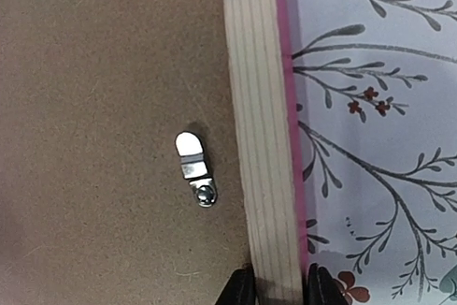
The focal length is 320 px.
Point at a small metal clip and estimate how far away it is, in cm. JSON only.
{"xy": [190, 148], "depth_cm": 9.2}
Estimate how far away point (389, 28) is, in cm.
9.1
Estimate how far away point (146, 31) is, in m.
0.091
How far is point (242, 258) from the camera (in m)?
0.094
